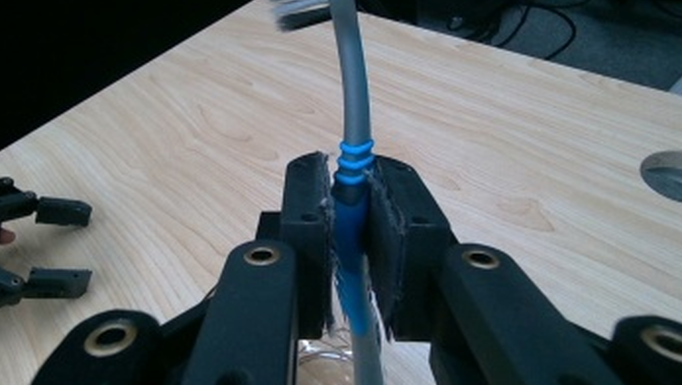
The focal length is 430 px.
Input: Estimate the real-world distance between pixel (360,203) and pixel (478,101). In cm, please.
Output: 31.7 cm.
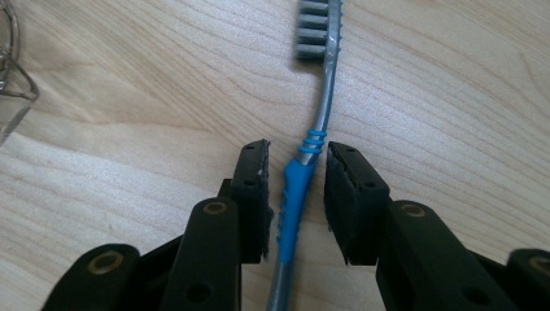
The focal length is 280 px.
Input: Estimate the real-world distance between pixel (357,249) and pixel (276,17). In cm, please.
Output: 9.5 cm.
